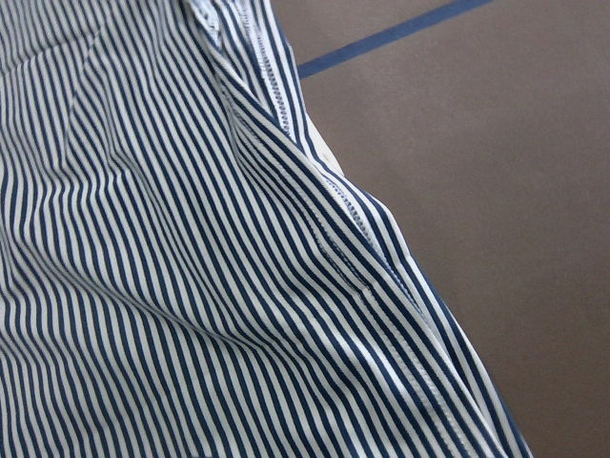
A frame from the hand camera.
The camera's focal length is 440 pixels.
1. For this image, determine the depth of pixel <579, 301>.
20.3 cm
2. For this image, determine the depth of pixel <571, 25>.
24.0 cm
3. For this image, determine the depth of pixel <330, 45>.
27.0 cm
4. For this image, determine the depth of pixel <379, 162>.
24.2 cm
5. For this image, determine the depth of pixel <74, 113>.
28.1 cm
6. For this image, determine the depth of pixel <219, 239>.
23.1 cm
